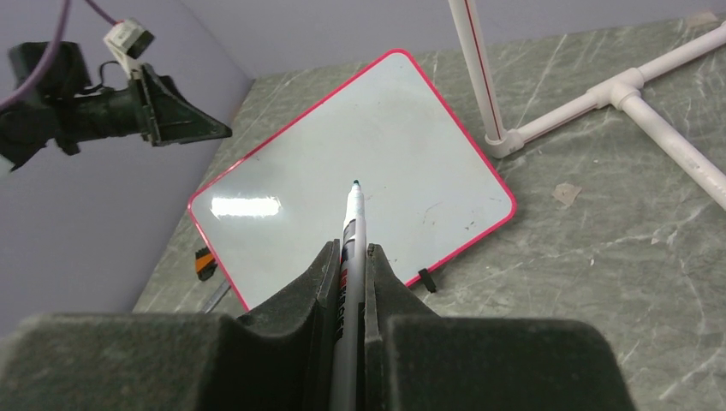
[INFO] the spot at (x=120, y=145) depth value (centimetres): 78.7
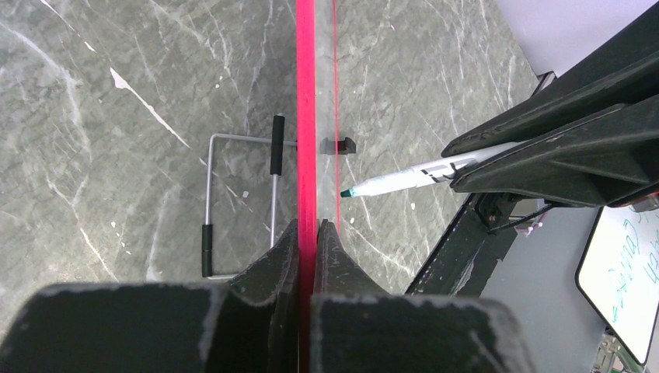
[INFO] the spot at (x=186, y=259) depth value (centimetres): 33.7
